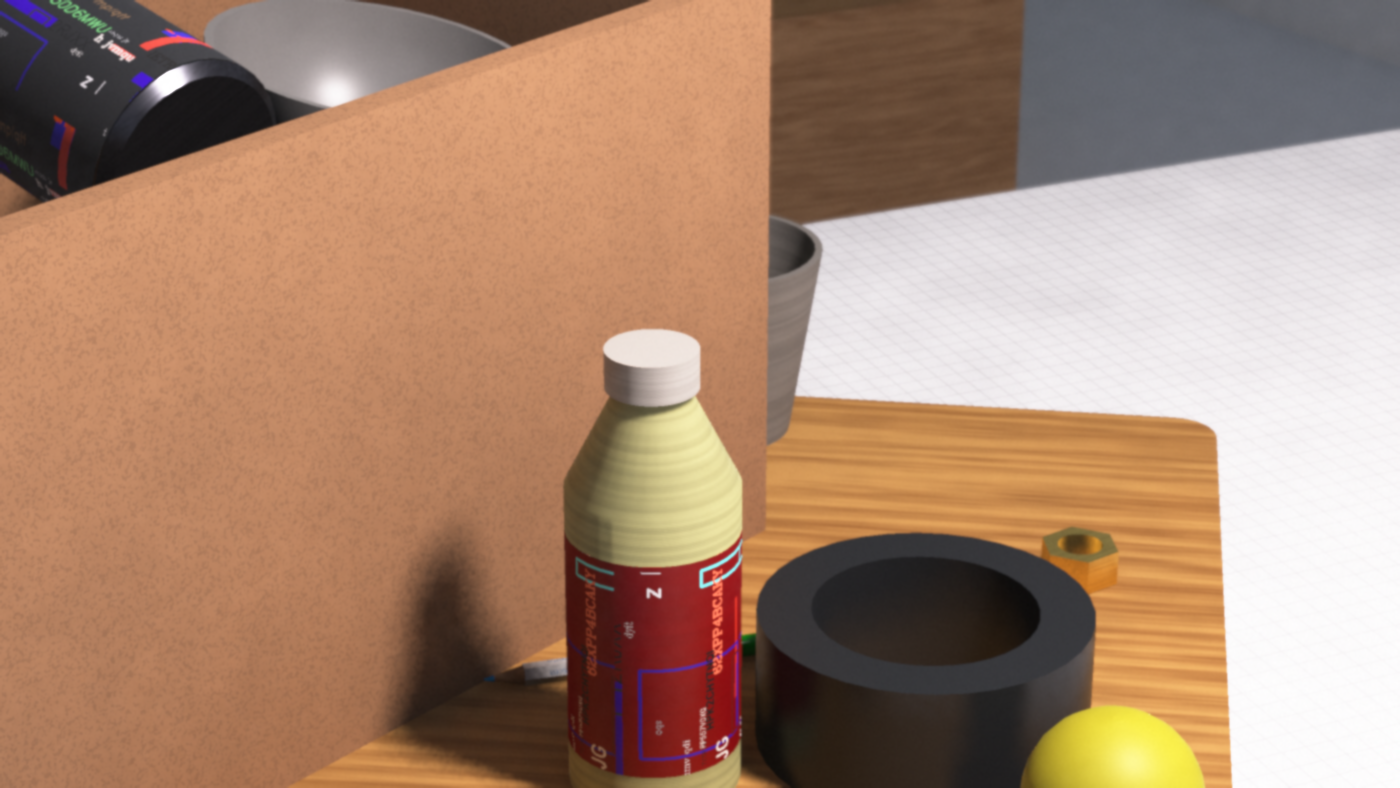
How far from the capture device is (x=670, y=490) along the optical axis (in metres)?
0.924

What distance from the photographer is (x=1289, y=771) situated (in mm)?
993

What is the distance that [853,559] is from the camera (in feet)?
3.368

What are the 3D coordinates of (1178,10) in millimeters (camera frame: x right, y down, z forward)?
(682, -547, 4279)

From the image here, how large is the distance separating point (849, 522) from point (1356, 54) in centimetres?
309.5

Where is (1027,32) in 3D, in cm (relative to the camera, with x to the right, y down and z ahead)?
(45.7, -50.4, 418.4)

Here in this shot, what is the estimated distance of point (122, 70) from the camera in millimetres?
965

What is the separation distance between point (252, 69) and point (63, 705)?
294 millimetres

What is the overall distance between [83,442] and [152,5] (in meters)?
0.343

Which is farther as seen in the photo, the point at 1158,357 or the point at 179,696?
the point at 1158,357

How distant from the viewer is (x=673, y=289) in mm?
1069

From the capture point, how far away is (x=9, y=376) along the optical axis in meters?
0.847

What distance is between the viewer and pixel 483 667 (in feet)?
3.427

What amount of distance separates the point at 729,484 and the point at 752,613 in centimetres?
16.3

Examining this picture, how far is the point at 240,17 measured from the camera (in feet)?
3.571

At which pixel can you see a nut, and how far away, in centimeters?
(1083, 556), 110.3 centimeters

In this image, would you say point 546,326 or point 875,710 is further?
point 546,326

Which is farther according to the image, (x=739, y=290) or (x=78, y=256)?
(x=739, y=290)
